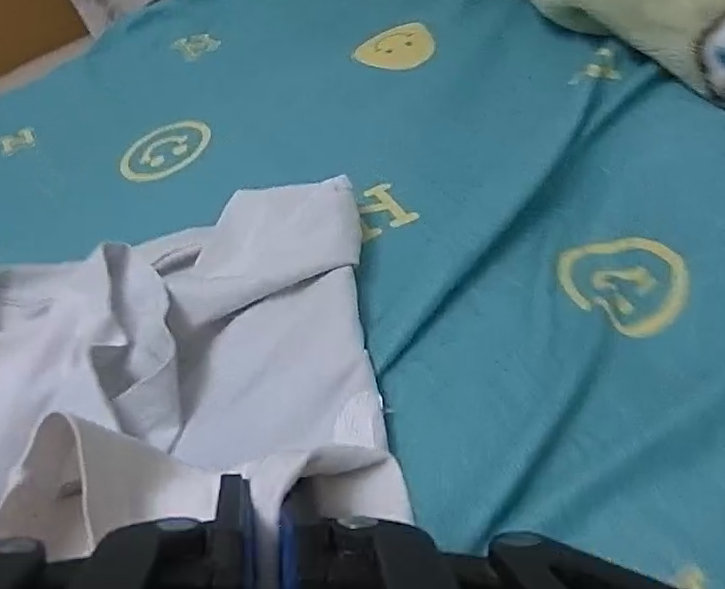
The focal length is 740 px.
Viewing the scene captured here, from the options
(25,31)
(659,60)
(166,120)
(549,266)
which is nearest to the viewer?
(549,266)

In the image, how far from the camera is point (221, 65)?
63.0 cm

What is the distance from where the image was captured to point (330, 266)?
0.351m

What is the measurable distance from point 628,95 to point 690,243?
13.4 centimetres

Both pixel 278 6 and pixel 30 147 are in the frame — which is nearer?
pixel 30 147

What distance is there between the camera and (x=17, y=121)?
68.4 cm

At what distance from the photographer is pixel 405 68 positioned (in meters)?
0.546

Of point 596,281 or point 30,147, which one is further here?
point 30,147

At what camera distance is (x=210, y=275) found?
0.375 m

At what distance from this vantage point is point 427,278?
14.04 inches

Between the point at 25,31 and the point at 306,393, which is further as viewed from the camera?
the point at 25,31

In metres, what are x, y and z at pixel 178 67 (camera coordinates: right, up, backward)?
(-0.167, 0.212, -0.655)

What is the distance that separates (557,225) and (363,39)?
295 millimetres

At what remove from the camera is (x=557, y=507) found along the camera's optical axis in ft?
0.828

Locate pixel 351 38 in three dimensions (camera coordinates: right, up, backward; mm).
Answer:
(-5, 219, -614)

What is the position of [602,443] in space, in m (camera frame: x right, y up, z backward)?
(0.095, -0.057, -0.278)

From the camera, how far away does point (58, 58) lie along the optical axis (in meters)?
0.818

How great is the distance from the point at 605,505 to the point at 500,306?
118 millimetres

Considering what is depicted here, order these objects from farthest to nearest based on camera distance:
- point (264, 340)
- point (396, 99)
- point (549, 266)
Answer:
point (396, 99) → point (549, 266) → point (264, 340)

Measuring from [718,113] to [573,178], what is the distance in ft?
0.354

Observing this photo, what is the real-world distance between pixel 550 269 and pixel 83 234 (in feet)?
0.999

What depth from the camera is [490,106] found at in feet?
1.578

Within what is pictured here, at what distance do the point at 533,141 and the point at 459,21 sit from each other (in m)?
0.214
